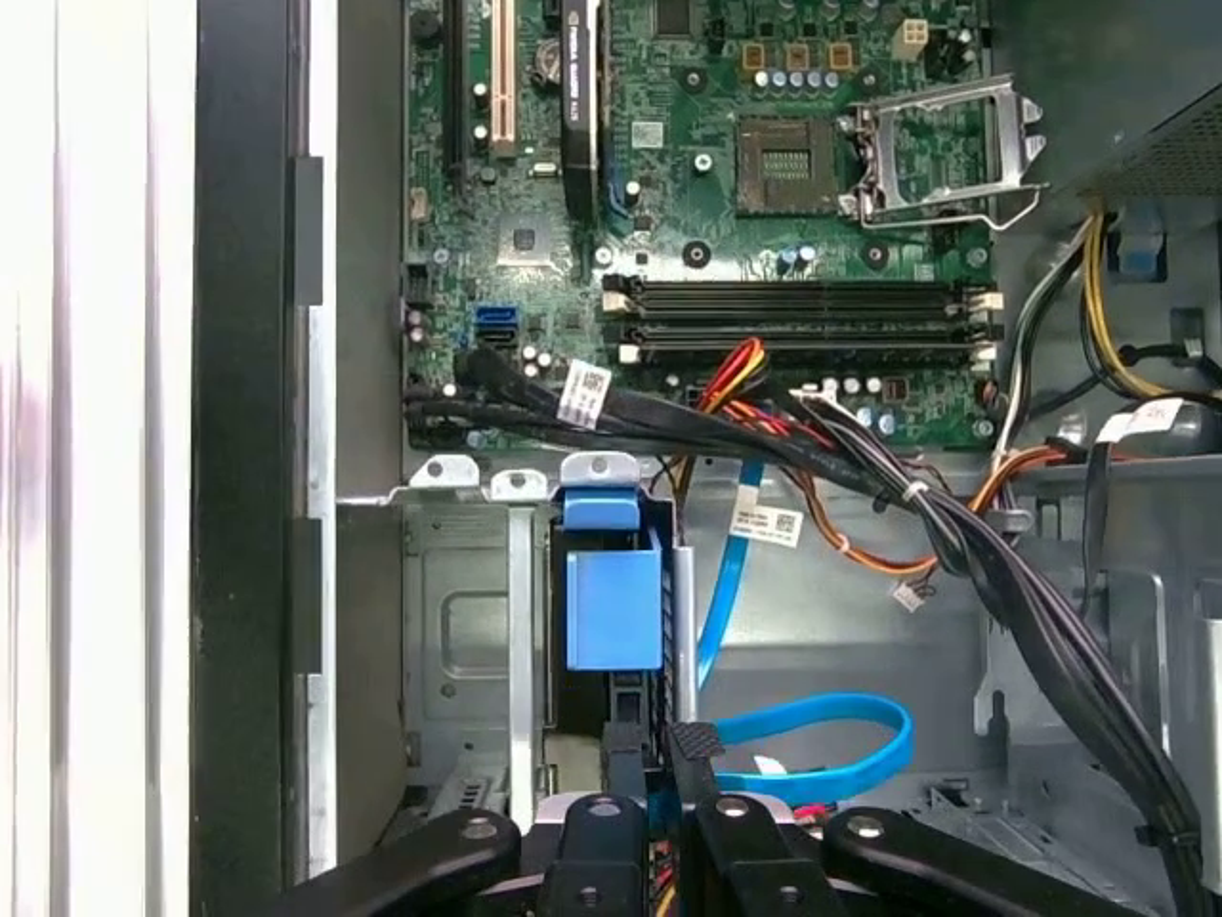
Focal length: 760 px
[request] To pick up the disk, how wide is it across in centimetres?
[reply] about 2.1 cm
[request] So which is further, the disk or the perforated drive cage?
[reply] the perforated drive cage
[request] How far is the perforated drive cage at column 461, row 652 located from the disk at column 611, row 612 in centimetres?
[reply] about 16.9 cm
